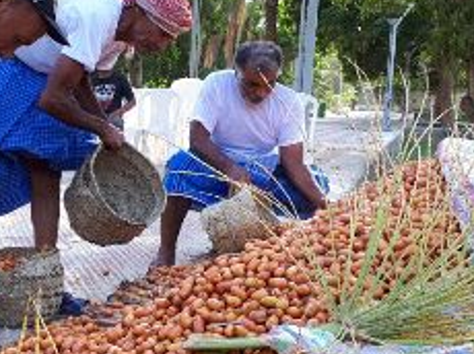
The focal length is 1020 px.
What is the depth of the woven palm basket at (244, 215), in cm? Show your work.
Edges: (206, 235), (271, 201)
True size: about 30.5 cm
Size in the image = sqrt((271 - 206)^2 + (235 - 201)^2) = 73 px
Depth = focal length * true size / size in the image = 1020 * 30.5 / 73 = 426.2 cm
